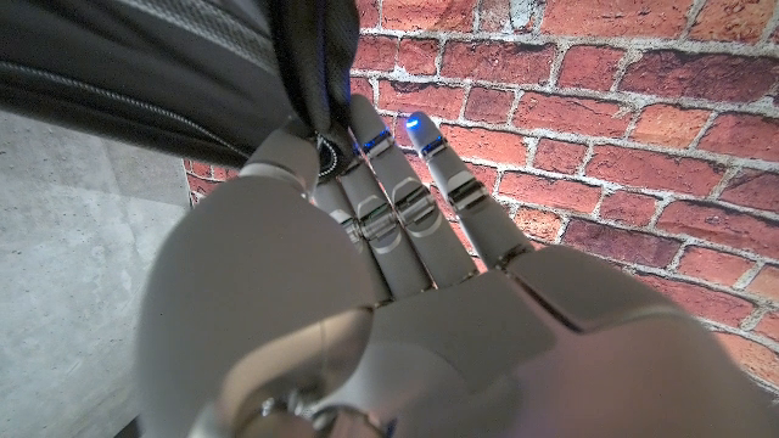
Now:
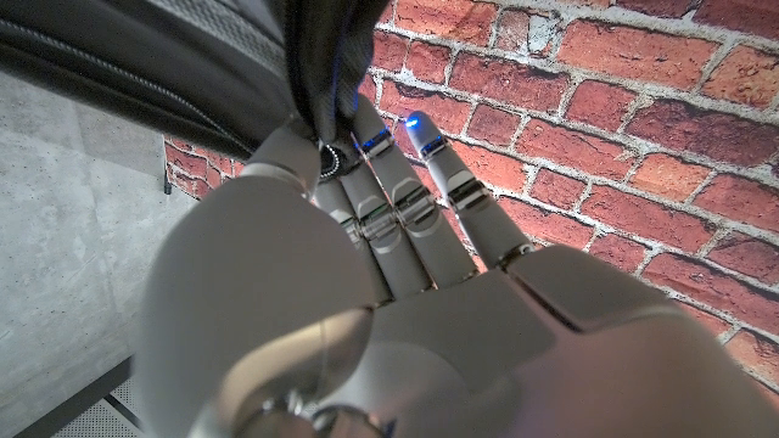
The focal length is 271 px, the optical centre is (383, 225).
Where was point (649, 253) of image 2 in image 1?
[660, 204]
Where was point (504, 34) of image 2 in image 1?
[487, 17]
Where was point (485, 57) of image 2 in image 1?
[471, 42]
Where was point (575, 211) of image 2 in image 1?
[580, 174]
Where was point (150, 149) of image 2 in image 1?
[174, 181]
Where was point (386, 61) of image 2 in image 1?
[379, 62]
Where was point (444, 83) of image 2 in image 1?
[436, 73]
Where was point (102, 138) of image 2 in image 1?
[133, 178]
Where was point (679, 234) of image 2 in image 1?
[688, 180]
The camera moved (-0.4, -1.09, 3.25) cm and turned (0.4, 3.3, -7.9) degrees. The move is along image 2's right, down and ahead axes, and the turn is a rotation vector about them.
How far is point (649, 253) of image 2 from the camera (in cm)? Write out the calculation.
Same point in image 1: (660, 204)
Lens distortion: small
With the camera's turn undone = (660, 204) rotated by (-0.4, -3.3, 7.9) degrees = (630, 242)
Shift in x = 630 - 649 = -19 px
Pixels from centre = 630 - 383 = 247 px
Depth = (focal length * move right - pixels from centre * move ahead) / shift = (271 * (-0.4) - 247 * 3.25) / (-19) = (-108.4 - 802.75) / (-19) = -911.15 / (-19) = 48.0 cm
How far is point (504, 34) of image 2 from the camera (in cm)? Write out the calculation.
Same point in image 1: (487, 17)
Lens distortion: small, but non-square pixels can throw off triangulation
Estimated depth ~ 45.2 cm
